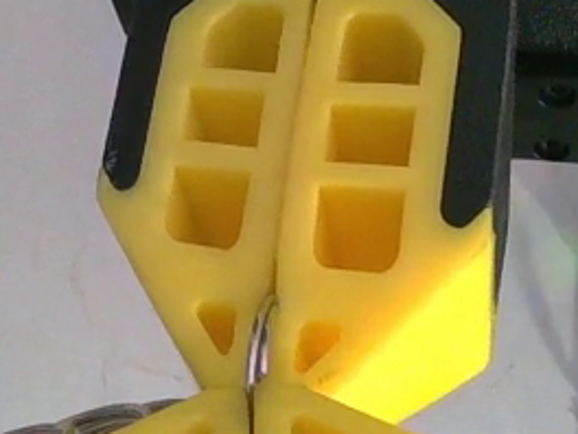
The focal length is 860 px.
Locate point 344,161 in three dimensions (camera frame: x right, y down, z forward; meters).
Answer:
(0.007, -0.007, 0.112)

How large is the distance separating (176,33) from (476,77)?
41 mm

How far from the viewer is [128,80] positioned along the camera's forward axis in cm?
11.6

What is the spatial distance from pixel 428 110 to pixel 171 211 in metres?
0.035

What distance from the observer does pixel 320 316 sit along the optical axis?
10.2 cm

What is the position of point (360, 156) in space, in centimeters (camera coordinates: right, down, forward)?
(0.9, -0.8, 11.2)

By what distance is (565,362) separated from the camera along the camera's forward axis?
18.53 inches

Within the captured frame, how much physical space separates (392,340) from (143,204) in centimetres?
3.6

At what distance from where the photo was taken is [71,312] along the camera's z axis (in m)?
0.432

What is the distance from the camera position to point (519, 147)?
160mm

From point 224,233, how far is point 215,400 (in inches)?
1.27

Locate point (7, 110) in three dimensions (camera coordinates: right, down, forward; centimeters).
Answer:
(-16.8, -6.3, 50.3)

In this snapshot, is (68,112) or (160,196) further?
(68,112)

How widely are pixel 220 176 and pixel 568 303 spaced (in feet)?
1.378

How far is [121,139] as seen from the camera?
114 millimetres

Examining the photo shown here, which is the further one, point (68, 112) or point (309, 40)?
point (68, 112)

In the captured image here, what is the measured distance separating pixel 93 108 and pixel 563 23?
412 mm

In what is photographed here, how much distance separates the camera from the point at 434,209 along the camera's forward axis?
0.102 metres

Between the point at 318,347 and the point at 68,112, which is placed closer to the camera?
the point at 318,347

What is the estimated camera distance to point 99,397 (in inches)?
16.05

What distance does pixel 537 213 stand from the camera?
1.747 feet
